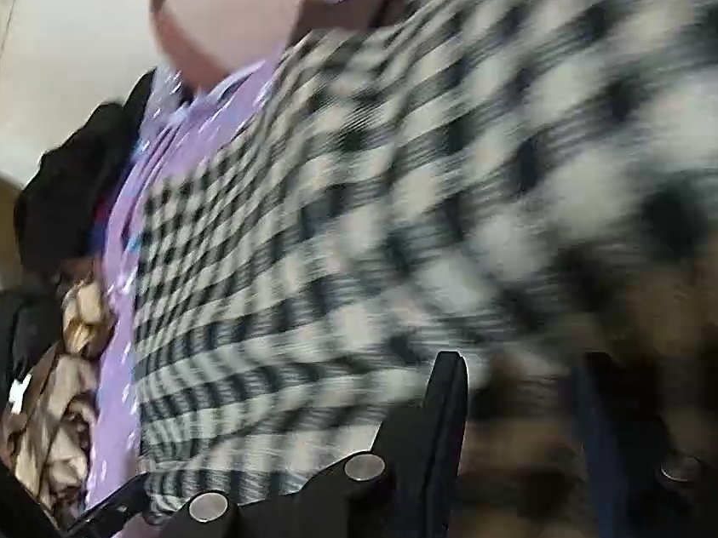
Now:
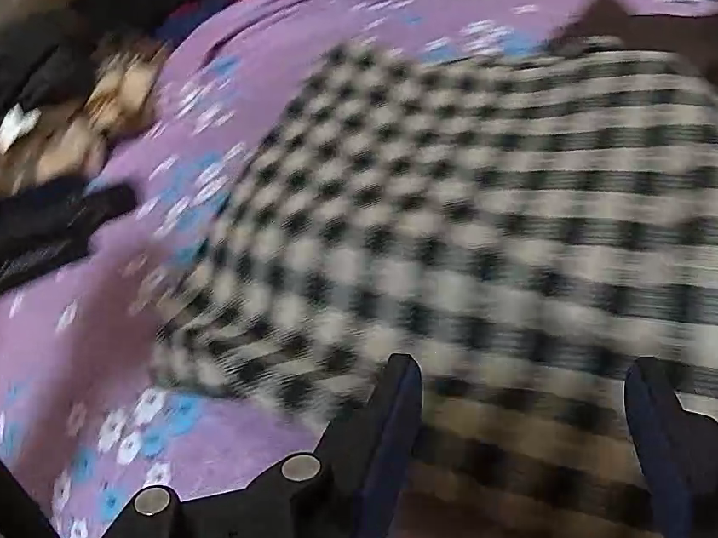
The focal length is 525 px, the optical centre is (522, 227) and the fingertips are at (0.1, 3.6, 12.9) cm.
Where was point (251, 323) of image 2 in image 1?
[181, 451]
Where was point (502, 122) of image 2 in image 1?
[236, 188]
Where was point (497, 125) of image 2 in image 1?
[234, 193]
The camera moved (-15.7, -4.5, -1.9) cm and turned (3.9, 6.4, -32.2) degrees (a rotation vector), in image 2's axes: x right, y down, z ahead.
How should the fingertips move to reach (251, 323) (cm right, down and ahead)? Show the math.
Same point in image 1: (181, 451)
Lens distortion: too large to triangulate
Estimated depth ≈ 22.8 cm
Right of the camera ≈ -13.3 cm
Down from the camera ≈ 4.7 cm
Offset = (right, down, depth) - fingertips = (-13.3, 4.7, 22.8) - (0.1, 3.6, 12.9) = (-13.4, 1.1, 9.9) cm
Between the fingers? no
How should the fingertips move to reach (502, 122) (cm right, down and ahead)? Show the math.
Same point in image 1: (236, 188)
Lens distortion: too large to triangulate
Estimated depth ≈ 28.6 cm
Right of the camera = (x - centre x) · depth / focal length = (502 - 522) · 28.6 / 525 = -1.1 cm
Down from the camera = (y - centre y) · depth / focal length = (122 - 227) · 28.6 / 525 = -5.7 cm
Offset = (right, down, depth) - fingertips = (-1.1, -5.7, 28.6) - (0.1, 3.6, 12.9) = (-1.2, -9.3, 15.7) cm
Between the fingers? no
